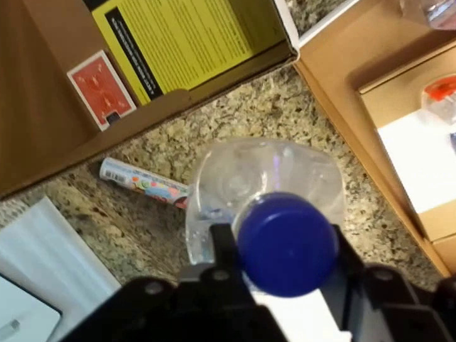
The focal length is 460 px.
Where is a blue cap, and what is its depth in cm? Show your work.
Location: (285, 236)
Opposite edges: (241, 224), (331, 269)
Apparent span = √((331 - 241)² + (269 - 224)²) = 101 px
Actual span ≈ 3.2 cm
Distance from the camera = focal length · actual span / apparent span = 460 · 3.2 / 101 = 14.6 cm
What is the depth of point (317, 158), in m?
0.20
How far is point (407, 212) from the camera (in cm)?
61.5
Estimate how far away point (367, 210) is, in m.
0.64
